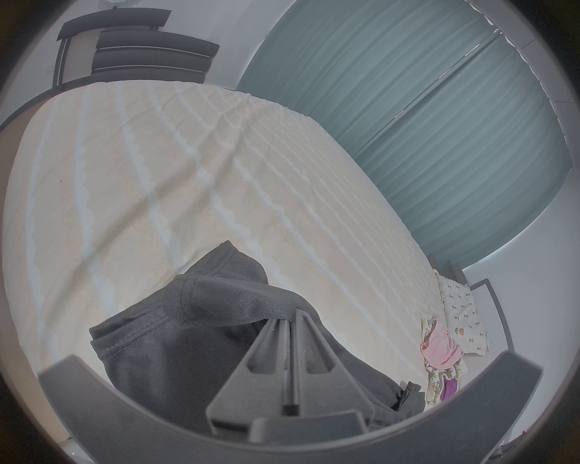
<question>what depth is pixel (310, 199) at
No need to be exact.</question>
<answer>About 33 cm.</answer>
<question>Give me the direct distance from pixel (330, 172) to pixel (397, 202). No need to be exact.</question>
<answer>About 116 cm.</answer>
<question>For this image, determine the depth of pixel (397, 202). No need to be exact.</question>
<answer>About 128 cm.</answer>
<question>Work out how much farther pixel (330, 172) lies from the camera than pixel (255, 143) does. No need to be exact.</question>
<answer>About 19 cm.</answer>
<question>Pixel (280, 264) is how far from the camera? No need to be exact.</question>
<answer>About 20 cm.</answer>
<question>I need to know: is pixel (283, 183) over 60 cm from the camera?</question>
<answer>No.</answer>
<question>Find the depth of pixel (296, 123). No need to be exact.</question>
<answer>About 68 cm.</answer>
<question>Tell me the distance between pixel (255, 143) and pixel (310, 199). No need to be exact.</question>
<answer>About 18 cm.</answer>
